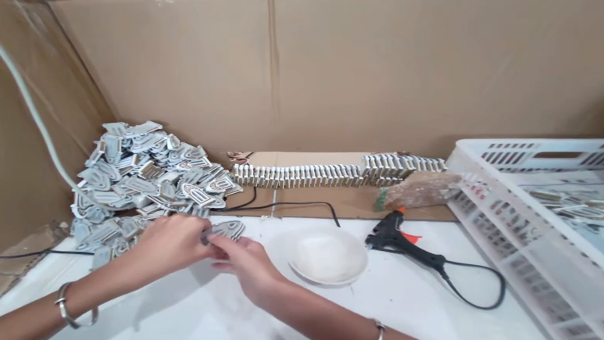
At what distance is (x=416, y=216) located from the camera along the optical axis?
0.50 meters

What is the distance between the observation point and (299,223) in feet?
1.53

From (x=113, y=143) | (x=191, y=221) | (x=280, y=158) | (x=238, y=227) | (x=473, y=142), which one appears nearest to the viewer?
(x=191, y=221)

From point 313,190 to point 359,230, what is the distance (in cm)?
15.1

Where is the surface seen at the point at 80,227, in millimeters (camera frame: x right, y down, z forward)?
(-410, 143, 404)

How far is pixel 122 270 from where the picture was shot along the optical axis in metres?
0.22

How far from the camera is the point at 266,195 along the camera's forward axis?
534 mm

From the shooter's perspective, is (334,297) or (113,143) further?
(113,143)

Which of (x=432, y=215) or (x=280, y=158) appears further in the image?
(x=280, y=158)

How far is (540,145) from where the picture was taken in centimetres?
51.8

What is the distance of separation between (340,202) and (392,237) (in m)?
0.14

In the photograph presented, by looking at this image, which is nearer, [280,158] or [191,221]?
[191,221]

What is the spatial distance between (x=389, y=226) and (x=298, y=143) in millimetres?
275

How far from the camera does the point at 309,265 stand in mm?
360

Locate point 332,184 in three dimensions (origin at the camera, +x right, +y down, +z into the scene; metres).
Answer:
(0.065, 0.044, 0.567)

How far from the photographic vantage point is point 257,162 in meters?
0.68

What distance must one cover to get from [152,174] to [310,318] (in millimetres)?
422

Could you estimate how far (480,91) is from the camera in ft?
1.57

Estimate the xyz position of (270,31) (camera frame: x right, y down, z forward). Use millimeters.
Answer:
(-51, -290, 379)

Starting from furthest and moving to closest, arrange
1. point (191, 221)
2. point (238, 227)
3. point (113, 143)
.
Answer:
point (113, 143), point (238, 227), point (191, 221)

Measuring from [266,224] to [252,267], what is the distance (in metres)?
0.19

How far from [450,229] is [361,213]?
6.11 inches

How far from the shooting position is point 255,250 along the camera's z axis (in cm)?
31.2
